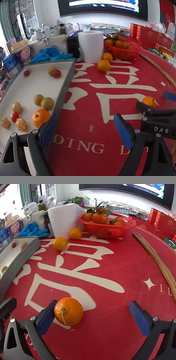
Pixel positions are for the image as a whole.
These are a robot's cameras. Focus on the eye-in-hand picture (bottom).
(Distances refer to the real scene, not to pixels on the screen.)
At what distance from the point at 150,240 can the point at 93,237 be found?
0.696ft

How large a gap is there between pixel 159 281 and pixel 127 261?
8.4 centimetres

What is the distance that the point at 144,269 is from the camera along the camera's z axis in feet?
0.469

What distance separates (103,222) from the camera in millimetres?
185

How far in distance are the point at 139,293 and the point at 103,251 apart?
0.115 m

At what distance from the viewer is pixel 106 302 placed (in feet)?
0.363

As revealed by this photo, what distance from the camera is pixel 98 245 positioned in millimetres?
194

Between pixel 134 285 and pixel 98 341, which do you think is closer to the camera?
pixel 98 341

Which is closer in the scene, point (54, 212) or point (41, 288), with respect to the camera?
point (41, 288)

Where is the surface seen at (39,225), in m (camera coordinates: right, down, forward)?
(-0.179, -0.169, 0.233)

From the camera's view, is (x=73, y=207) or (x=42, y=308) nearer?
(x=42, y=308)

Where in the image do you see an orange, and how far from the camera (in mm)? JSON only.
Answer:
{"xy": [68, 311], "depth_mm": 80}

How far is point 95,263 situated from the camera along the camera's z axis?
0.156 meters

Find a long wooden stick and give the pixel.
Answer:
(167, 272)

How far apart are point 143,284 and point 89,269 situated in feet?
0.334

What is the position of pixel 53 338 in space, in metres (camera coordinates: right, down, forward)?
(-0.050, 0.090, 0.080)

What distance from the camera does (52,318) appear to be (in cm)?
8.3

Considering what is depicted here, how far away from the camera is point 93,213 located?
19.9cm

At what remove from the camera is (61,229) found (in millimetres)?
195
